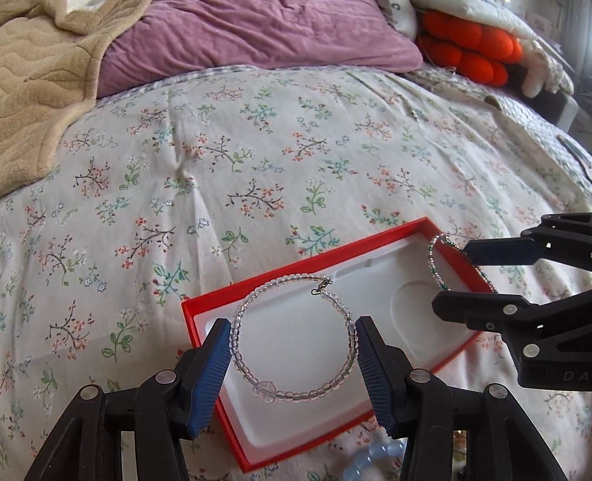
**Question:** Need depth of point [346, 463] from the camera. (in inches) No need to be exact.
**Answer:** ~5 inches.

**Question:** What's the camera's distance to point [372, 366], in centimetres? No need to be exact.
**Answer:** ~9 centimetres.

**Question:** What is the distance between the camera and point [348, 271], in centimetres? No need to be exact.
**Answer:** ~17 centimetres.

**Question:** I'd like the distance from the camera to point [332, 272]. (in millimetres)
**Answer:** ~170 millimetres.

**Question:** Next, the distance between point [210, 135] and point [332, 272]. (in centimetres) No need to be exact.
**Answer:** ~24 centimetres.

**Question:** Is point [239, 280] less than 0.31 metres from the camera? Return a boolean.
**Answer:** True

